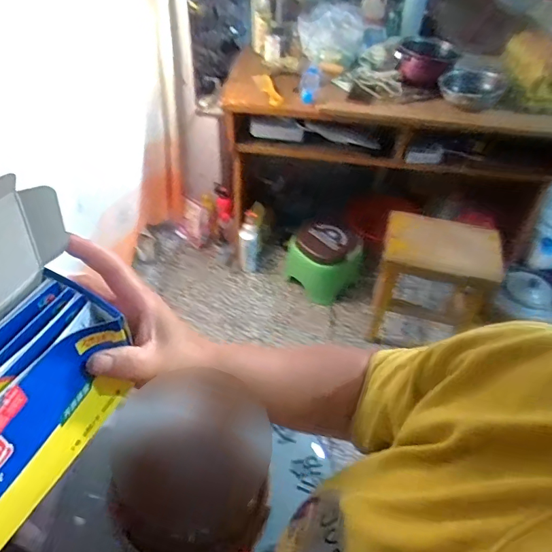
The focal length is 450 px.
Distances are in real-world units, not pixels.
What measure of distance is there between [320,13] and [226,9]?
0.803m

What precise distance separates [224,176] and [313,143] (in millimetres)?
538

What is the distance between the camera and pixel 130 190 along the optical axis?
5.963ft

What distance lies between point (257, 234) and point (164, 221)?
481 mm

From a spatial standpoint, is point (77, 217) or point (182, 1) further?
point (77, 217)

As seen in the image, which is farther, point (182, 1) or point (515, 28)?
point (515, 28)

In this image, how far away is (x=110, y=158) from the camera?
5.622 feet

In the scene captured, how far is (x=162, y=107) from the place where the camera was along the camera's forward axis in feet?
5.482

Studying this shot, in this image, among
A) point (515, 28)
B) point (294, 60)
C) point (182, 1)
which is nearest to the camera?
point (182, 1)

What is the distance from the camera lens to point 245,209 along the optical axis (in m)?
1.956

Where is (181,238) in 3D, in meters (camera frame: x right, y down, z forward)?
(-0.452, -0.181, 2.141)

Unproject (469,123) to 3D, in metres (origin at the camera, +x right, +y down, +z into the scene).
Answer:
(0.626, -0.494, 1.442)

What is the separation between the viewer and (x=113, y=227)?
72.57 inches

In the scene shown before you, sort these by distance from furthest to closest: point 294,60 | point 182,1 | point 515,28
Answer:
point 515,28 → point 294,60 → point 182,1

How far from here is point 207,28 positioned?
1.893m

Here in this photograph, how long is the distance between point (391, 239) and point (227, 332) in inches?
28.52

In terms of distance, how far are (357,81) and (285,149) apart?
331 mm

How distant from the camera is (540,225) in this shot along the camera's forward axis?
1844mm

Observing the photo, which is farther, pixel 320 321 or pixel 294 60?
pixel 320 321

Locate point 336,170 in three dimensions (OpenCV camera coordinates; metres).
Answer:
(0.254, -0.447, 1.885)

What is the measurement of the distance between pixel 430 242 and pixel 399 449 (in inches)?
51.69

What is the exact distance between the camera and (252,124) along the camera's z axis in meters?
1.508

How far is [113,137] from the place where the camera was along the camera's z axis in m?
1.667
